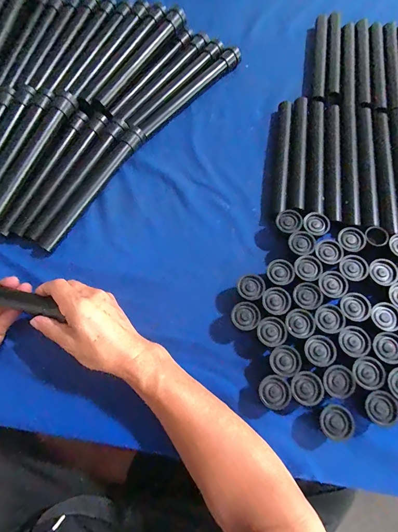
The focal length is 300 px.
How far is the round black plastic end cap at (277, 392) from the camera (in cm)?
34.2
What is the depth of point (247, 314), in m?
0.363
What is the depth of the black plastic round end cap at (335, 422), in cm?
33.4
